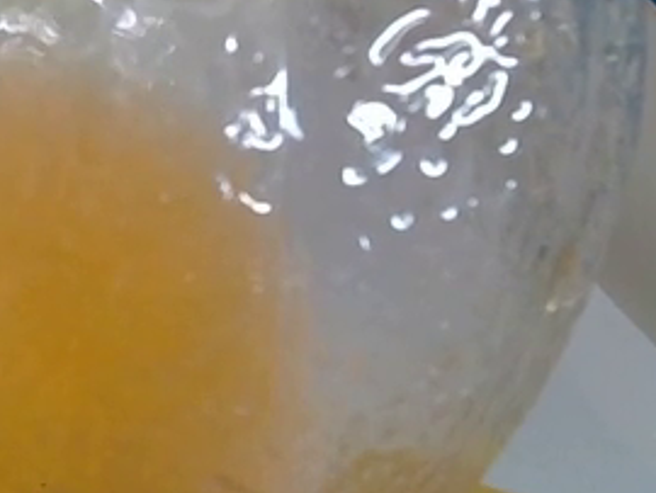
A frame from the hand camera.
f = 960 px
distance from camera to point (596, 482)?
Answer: 53.8 centimetres
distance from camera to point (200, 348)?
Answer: 5.7 centimetres
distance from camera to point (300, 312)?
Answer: 5.9 centimetres
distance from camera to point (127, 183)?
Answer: 5.7 centimetres
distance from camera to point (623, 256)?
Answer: 71.2 centimetres
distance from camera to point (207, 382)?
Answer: 5.7 centimetres
